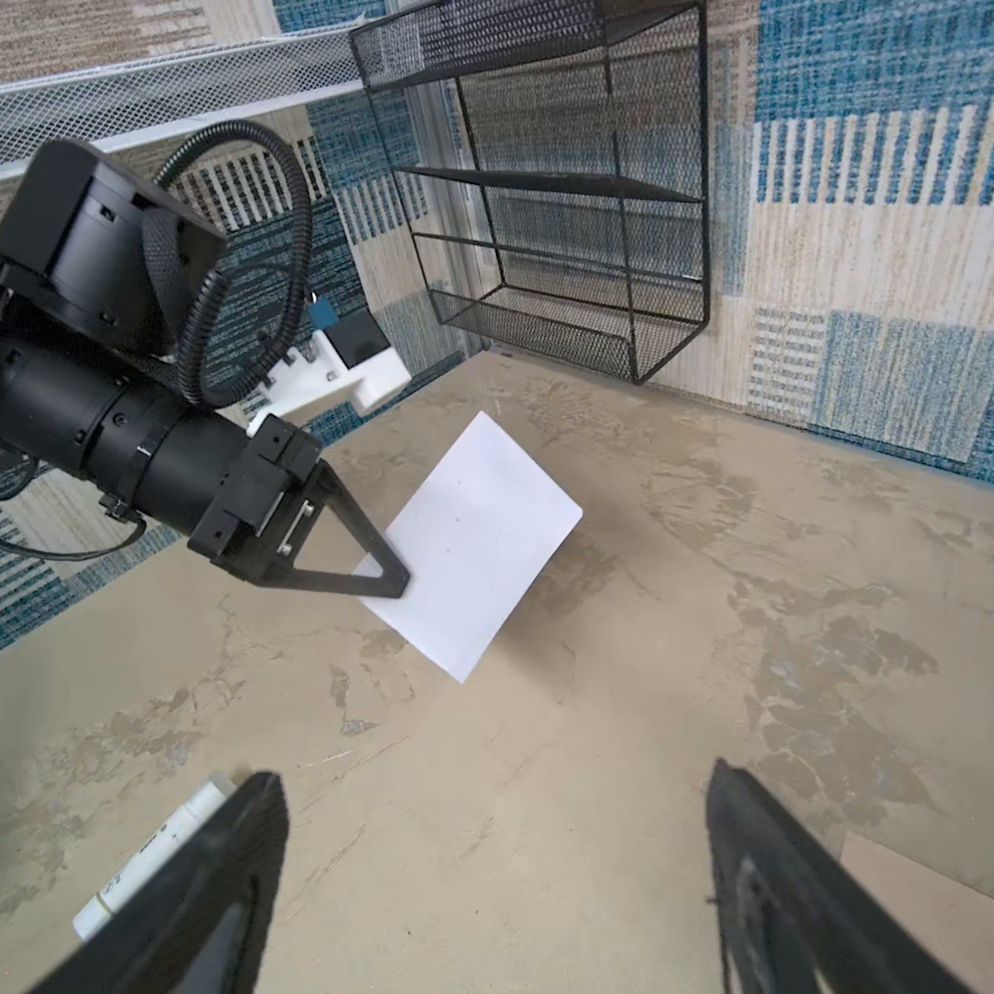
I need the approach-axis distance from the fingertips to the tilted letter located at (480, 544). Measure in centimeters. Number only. 21.1
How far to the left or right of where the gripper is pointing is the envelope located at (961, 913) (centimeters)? right 21.8
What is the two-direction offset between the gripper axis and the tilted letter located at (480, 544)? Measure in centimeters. left 0.7, down 8.2
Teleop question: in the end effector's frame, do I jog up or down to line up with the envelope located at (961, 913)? down
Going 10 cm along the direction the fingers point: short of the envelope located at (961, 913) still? nope
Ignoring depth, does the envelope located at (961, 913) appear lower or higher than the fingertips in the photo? lower
